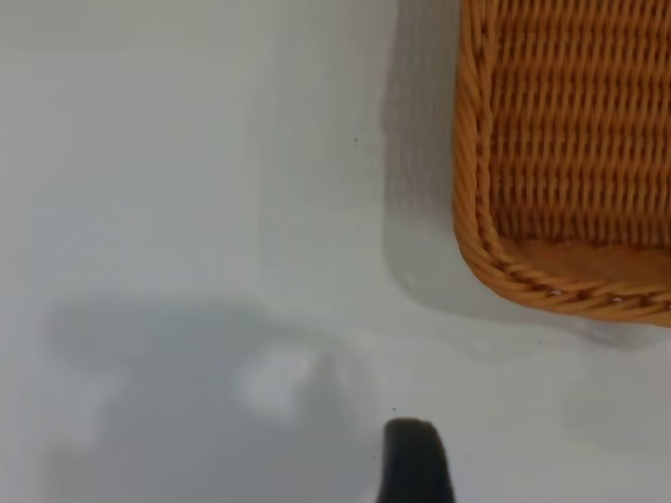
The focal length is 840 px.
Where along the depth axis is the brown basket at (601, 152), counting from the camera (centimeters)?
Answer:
41.9 cm
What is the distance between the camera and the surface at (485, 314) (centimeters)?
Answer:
42.1 cm
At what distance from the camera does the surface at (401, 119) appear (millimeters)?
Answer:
427 mm
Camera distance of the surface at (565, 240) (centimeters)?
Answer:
41.0 cm
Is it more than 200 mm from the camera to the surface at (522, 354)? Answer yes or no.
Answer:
Yes
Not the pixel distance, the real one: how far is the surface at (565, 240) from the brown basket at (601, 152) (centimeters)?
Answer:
4.8 cm
